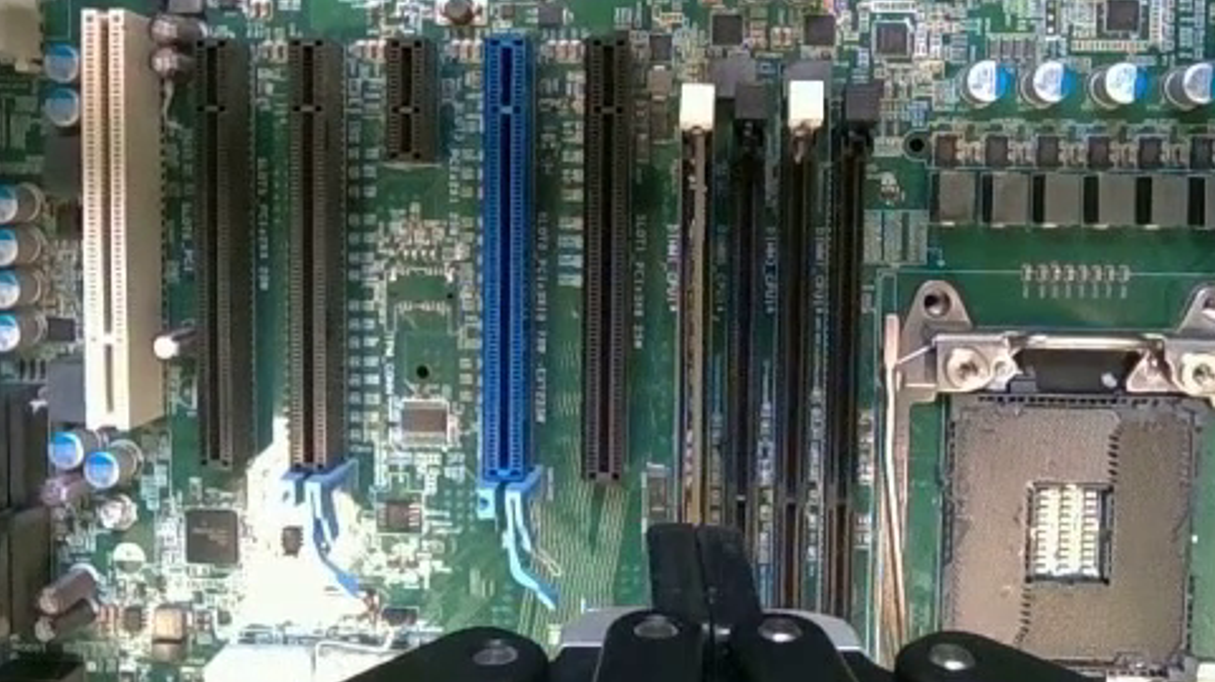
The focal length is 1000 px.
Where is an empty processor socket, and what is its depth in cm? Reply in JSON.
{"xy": [1069, 519], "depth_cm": 20.4}
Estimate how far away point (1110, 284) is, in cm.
20.2
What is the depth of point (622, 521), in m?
0.21
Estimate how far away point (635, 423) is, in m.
0.21
